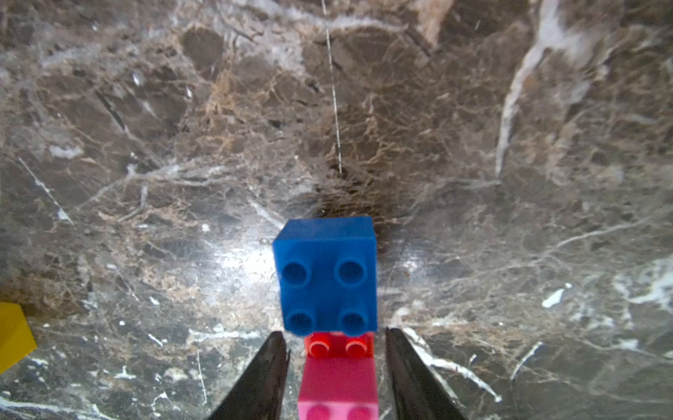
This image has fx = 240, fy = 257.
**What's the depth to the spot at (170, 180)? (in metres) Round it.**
0.11 m.

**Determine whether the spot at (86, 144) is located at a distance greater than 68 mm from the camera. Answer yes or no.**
Yes.

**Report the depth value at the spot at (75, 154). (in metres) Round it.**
0.11 m.

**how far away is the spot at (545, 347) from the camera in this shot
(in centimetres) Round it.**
12 cm.

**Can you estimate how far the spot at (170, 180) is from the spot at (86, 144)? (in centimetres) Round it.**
4 cm.

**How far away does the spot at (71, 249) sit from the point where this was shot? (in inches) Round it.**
5 in.

